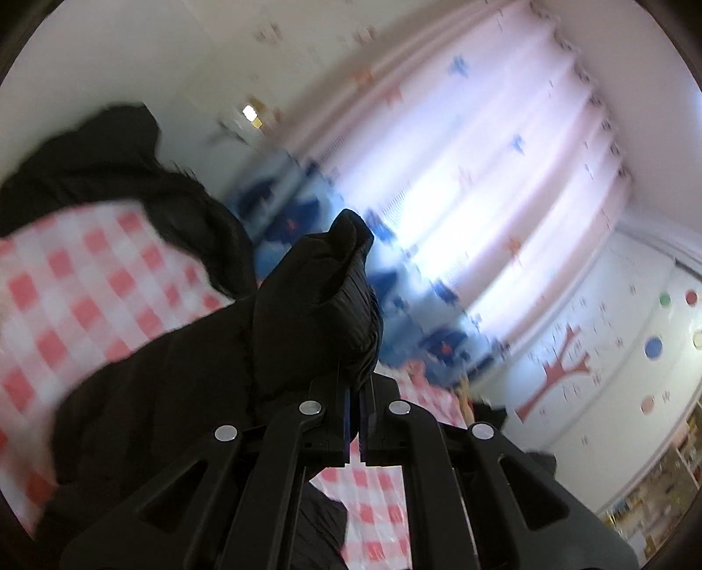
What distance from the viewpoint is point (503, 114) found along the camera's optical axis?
2.700 feet

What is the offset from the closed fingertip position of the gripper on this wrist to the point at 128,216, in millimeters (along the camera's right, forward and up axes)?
(-540, 366, 214)

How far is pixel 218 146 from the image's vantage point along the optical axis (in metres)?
0.806

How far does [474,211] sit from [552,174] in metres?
0.540

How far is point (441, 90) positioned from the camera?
761 millimetres

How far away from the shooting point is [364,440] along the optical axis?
74 millimetres

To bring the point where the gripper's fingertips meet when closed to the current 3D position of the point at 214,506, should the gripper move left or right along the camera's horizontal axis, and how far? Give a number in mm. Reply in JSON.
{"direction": "left", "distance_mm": 30}

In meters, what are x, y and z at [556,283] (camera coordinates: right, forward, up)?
(1.229, 1.254, 0.034)

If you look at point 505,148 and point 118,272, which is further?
point 505,148

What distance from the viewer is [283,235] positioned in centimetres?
93.0

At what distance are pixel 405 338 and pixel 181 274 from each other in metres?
0.977

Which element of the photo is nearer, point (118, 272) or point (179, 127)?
point (118, 272)

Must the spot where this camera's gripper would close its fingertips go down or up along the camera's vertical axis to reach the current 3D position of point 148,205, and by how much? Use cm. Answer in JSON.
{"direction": "up", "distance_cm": 24.8}

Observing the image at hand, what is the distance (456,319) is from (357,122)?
3.180 ft

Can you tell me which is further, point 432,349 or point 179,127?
point 432,349

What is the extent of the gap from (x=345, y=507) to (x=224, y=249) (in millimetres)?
791

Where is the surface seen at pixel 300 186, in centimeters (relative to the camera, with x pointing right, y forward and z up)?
(-15.1, 83.8, 33.6)

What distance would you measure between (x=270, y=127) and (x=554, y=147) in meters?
1.290

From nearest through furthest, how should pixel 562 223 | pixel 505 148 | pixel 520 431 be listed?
pixel 505 148
pixel 562 223
pixel 520 431

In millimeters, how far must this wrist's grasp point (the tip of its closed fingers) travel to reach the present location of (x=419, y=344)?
1229

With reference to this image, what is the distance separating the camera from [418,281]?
43.35 inches

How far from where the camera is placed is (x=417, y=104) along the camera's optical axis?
2.554 ft

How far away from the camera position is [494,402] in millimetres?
1579

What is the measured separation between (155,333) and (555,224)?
5.512 feet

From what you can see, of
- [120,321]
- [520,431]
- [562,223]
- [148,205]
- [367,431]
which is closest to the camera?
[367,431]

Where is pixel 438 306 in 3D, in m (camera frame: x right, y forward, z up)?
(0.408, 1.177, -0.078)

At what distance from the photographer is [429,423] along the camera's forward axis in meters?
0.073
